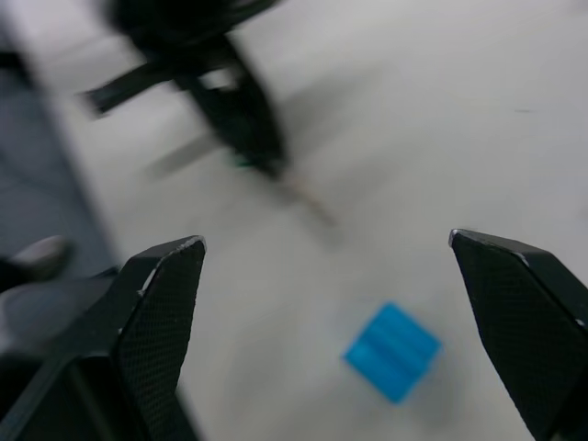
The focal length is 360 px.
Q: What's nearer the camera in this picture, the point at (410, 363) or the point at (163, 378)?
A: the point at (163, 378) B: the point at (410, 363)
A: A: the point at (163, 378)
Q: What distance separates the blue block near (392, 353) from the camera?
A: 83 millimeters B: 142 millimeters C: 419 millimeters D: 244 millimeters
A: B: 142 millimeters
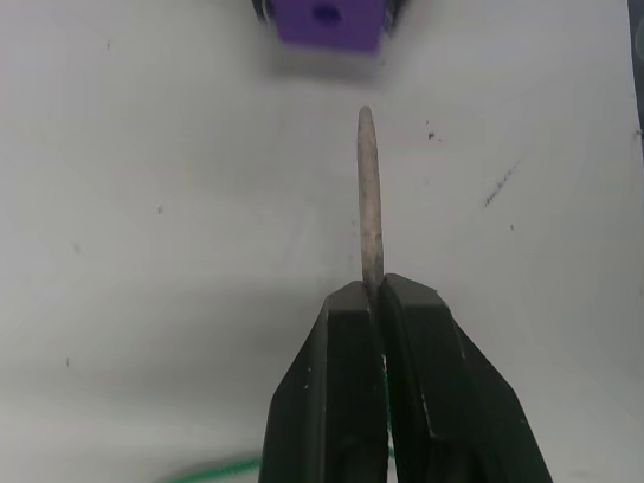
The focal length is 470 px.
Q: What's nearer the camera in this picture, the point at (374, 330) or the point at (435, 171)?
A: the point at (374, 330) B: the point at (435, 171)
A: A: the point at (374, 330)
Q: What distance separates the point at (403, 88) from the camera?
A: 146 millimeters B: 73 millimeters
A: A: 146 millimeters
